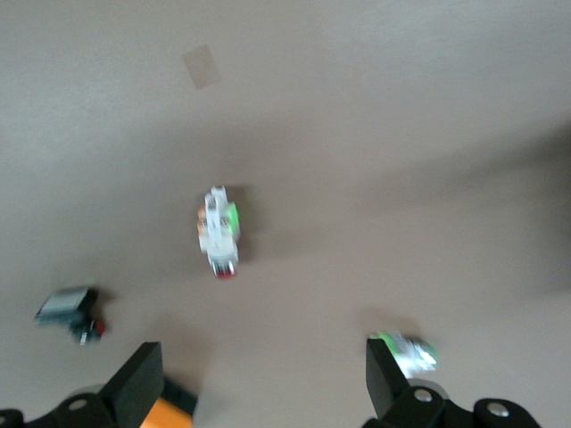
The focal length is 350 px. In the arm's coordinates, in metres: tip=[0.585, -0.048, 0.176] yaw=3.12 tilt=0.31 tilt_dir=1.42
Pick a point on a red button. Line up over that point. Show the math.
Red button: at (226, 275)
Going straight down, the gripper lands at: (284, 209)
Gap right in the picture ~ -0.055 m
Gap up in the picture ~ -0.055 m
Picture right, in the arm's axes = (cos(yaw), sin(yaw)) = (cos(3.12), sin(3.12)) = (-1.000, 0.022)
Picture up, in the arm's axes = (-sin(yaw), cos(yaw)) = (-0.022, -1.000)
Move = gap right * picture right + gap up * picture up = -0.055 * (-1.000, 0.022) + (-0.055) * (-0.022, -1.000) = (0.056, 0.054) m
New position = tip + move = (0.585, -0.048) + (0.056, 0.054) = (0.641, 0.006) m
Length of the move = sqrt(0.056**2 + 0.054**2) = 0.078 m
Already lined up (within 0.02 m)? 0.078 >= 0.02, so no
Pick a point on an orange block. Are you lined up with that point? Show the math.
Orange block: at (170, 407)
Going straight down, the gripper lands at: (284, 209)
Gap right in the picture ~ -0.133 m
Gap up in the picture ~ -0.230 m
Picture right, in the arm's axes = (cos(yaw), sin(yaw)) = (cos(3.12), sin(3.12)) = (-1.000, 0.022)
Picture up, in the arm's axes = (-sin(yaw), cos(yaw)) = (-0.022, -1.000)
Move = gap right * picture right + gap up * picture up = -0.133 * (-1.000, 0.022) + (-0.230) * (-0.022, -1.000) = (0.138, 0.227) m
New position = tip + move = (0.585, -0.048) + (0.138, 0.227) = (0.723, 0.179) m
Length of the move = sqrt(0.138**2 + 0.227**2) = 0.266 m
Lined up (within 0.02 m)? 0.266 >= 0.02, so no
